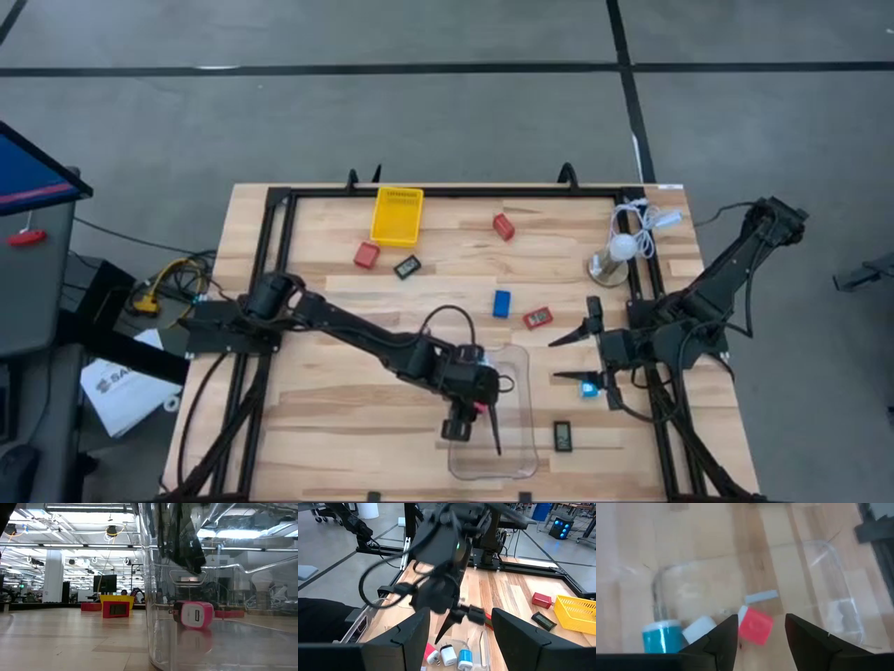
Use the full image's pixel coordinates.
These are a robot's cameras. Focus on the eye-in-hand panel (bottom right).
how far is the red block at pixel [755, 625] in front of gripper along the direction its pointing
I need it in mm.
32 mm
